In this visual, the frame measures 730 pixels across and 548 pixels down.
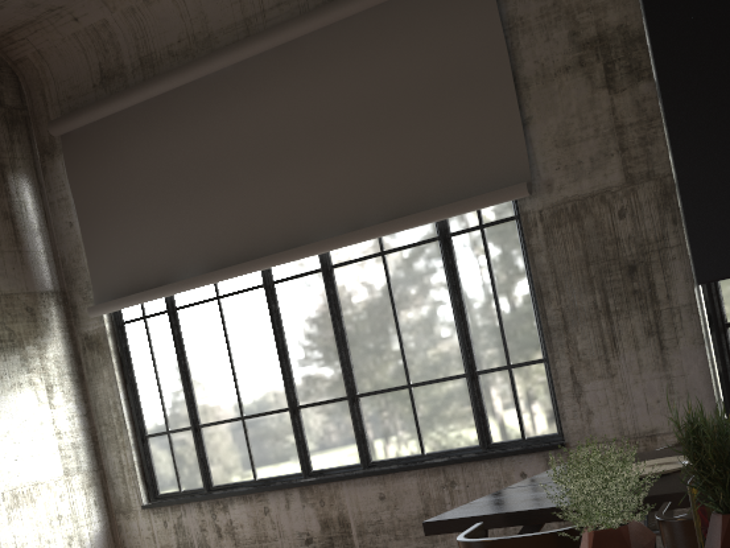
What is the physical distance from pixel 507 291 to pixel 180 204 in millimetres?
3095

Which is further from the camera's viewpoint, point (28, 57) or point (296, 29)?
point (28, 57)

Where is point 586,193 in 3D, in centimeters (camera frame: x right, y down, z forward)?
(150, -54, 794)

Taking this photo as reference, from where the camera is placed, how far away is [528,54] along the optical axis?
8.16 m

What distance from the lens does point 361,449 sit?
9193 millimetres

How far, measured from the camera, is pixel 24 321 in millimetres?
10462

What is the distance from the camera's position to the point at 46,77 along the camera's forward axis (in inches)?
429

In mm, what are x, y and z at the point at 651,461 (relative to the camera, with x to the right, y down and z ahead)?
(1449, 943, 5786)

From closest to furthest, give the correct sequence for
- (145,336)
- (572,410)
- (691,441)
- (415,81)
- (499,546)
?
(691,441) → (499,546) → (572,410) → (415,81) → (145,336)

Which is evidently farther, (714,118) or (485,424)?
(485,424)

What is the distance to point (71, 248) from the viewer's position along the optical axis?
10.9 metres

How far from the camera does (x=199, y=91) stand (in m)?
9.82

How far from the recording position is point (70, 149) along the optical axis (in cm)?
1071

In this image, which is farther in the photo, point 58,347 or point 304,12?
point 58,347

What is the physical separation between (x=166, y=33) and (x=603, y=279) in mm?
4379

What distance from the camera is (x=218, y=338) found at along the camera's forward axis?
32.9 feet

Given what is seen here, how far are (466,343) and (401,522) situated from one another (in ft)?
4.94

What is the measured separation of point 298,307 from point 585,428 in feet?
8.81

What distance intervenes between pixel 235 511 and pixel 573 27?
483 centimetres

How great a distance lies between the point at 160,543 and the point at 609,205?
5183 mm

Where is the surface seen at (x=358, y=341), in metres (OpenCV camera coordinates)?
(-0.05, 0.53, 9.21)

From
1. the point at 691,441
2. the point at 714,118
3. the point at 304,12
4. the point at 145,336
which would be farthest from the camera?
the point at 145,336

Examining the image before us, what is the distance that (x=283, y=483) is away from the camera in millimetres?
9588
